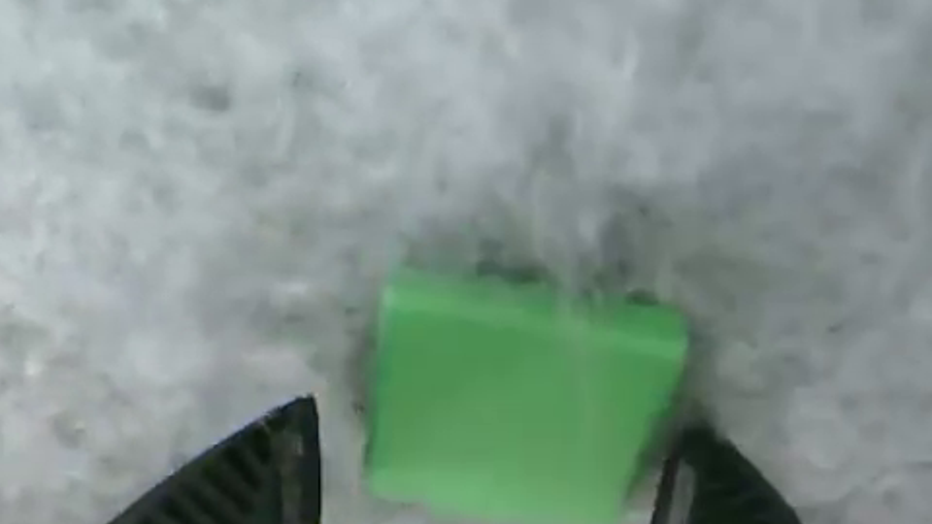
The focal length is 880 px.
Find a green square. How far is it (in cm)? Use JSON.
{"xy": [521, 396], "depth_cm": 11.4}
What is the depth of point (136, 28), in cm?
10.0
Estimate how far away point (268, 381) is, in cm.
12.5
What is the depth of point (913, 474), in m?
0.11
